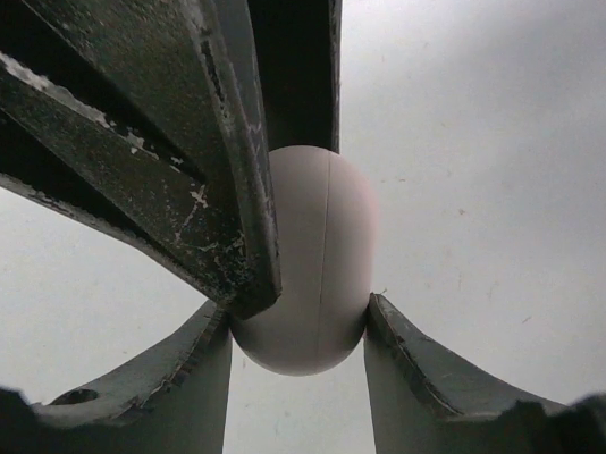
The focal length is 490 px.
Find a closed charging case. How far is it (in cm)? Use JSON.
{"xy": [321, 247], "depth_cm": 12.1}
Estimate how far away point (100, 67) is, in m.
0.074
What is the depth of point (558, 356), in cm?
40.6
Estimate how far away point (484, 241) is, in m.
0.403
